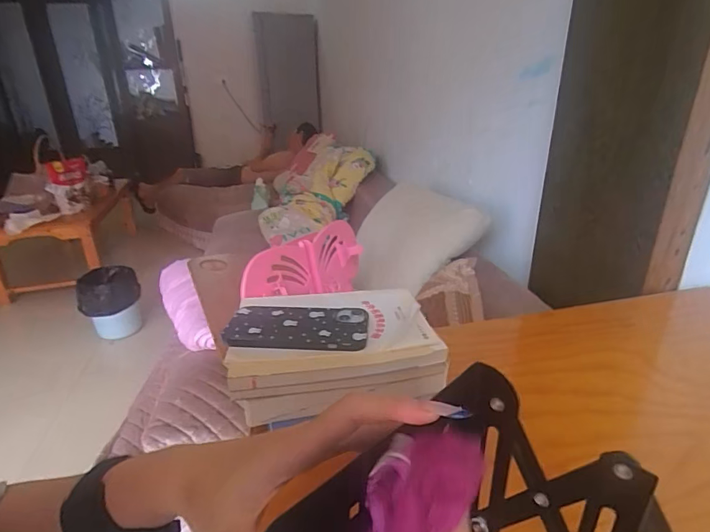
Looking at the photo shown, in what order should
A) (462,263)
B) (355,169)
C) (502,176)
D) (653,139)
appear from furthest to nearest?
(355,169) > (502,176) > (462,263) > (653,139)

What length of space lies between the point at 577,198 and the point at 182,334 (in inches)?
39.43

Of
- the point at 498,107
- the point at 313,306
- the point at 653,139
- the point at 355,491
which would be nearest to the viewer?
the point at 355,491

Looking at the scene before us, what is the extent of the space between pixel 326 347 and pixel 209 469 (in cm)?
19.8

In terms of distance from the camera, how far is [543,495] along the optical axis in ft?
0.807

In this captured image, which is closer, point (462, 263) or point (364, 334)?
point (364, 334)

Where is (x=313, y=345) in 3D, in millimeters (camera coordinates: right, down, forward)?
(-41, 79, 423)

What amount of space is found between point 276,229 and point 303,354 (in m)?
1.633

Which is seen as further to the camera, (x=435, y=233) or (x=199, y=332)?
(x=435, y=233)

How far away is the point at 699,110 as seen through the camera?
24.01 inches

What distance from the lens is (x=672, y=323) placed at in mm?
624

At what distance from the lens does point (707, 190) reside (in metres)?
0.676

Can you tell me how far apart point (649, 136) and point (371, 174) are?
1.513 meters

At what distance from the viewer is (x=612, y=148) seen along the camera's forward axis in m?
0.782

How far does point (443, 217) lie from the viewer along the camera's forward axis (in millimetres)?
1198

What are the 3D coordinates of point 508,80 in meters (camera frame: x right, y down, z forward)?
(0.386, -0.468, 1.077)

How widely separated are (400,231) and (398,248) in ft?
0.177

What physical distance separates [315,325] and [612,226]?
24.56 inches

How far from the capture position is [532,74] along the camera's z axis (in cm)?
101.3

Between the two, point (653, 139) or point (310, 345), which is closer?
point (310, 345)

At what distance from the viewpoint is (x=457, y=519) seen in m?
0.174

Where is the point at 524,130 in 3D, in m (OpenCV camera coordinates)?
(0.473, -0.378, 1.194)

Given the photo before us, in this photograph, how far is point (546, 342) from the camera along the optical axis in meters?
0.589
